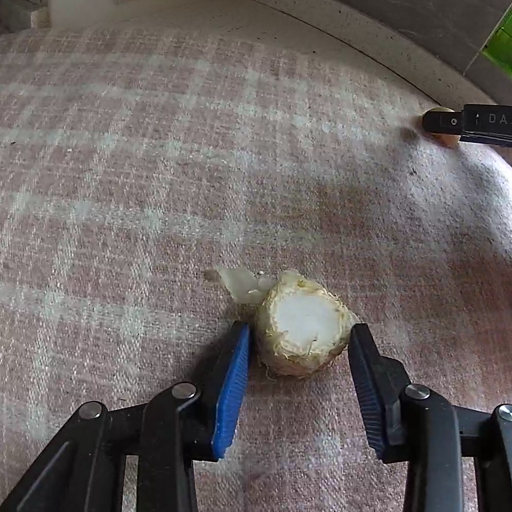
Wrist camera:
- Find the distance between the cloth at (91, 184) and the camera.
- 133 mm
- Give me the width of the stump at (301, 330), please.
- 34 mm
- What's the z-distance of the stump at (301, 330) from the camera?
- 112 mm
